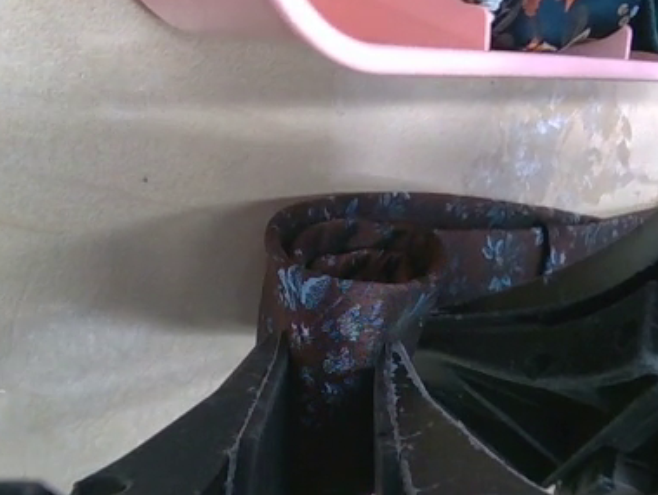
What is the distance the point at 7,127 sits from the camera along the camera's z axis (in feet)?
0.545

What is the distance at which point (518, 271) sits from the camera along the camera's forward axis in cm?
23.1

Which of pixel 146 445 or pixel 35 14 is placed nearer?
pixel 146 445

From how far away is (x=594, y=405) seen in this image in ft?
0.579

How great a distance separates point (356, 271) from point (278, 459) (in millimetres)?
50

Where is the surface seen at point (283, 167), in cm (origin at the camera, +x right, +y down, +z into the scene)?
(-1.4, -2.5, 21.6)

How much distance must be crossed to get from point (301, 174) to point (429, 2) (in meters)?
0.079

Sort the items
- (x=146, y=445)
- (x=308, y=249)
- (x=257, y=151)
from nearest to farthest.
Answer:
(x=146, y=445)
(x=308, y=249)
(x=257, y=151)

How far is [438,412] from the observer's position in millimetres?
97

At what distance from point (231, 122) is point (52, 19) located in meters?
0.055

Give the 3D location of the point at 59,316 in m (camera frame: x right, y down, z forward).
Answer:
(-0.071, 0.018, 0.184)

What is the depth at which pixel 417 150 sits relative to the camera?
0.249 m

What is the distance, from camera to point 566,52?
184mm

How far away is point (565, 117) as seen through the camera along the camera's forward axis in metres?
0.301

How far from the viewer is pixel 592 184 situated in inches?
12.81

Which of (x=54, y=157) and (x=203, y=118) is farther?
(x=203, y=118)

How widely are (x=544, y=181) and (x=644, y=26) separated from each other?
0.379ft

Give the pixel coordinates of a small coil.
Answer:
(342, 270)
